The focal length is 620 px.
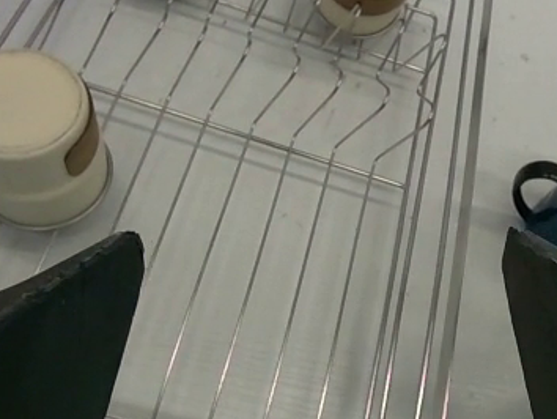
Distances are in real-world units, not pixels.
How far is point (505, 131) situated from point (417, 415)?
0.812 feet

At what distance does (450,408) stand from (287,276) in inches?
5.44

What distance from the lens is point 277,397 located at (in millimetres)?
386

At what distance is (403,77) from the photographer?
0.500 m

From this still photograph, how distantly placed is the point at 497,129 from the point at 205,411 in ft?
1.033

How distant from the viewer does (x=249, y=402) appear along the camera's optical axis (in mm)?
382

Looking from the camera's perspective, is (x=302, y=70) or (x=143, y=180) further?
(x=302, y=70)

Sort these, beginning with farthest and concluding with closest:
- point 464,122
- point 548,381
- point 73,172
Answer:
point 464,122
point 73,172
point 548,381

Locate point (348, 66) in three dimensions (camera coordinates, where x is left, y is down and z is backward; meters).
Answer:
(-0.058, -0.117, -0.495)

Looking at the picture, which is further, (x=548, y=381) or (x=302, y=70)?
(x=302, y=70)

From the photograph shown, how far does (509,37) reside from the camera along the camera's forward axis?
1.770 ft

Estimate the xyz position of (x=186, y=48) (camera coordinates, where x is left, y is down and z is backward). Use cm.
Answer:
(7.0, -12.4, -47.8)

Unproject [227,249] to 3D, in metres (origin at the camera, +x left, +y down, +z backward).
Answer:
(0.033, 0.026, -0.418)

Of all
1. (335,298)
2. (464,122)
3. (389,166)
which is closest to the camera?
(335,298)

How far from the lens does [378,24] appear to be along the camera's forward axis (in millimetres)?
440

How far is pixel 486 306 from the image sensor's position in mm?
429

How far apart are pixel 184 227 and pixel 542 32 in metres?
0.381

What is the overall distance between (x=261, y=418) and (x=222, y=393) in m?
0.028

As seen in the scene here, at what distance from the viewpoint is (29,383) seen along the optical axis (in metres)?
0.112

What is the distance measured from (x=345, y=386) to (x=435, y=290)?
94 millimetres

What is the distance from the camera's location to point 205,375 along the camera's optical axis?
1.263 feet

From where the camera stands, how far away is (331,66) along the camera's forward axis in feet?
1.615

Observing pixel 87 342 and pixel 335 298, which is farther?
pixel 335 298
